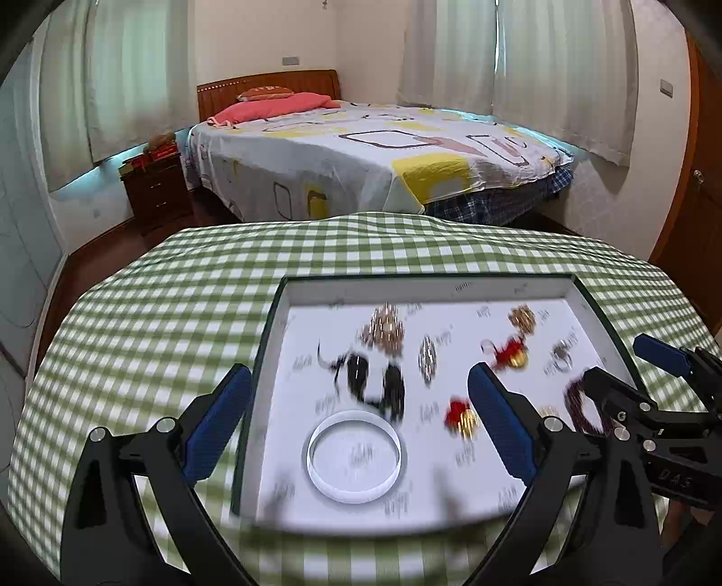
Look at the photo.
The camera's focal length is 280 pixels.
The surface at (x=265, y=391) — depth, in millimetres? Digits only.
186
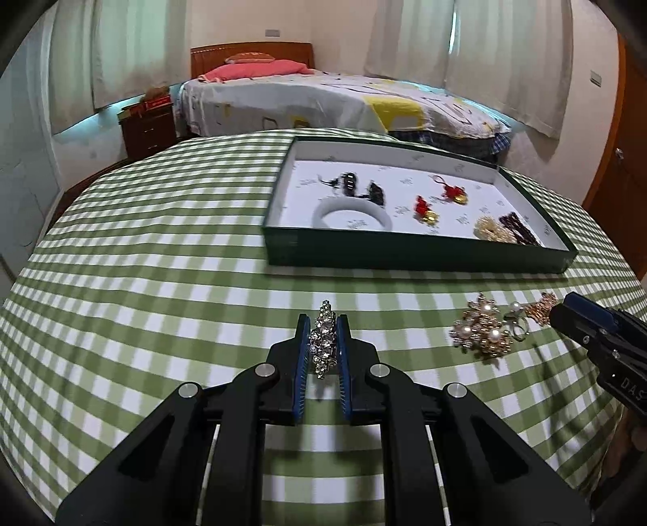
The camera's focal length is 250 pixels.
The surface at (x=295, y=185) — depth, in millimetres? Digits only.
265
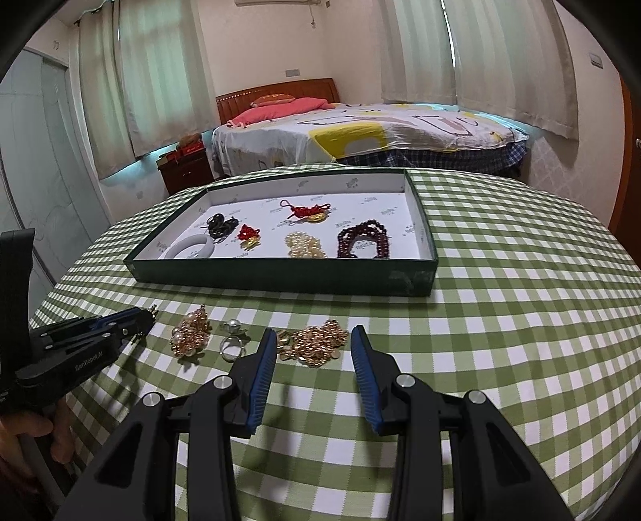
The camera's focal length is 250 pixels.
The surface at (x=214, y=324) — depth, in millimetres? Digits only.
185
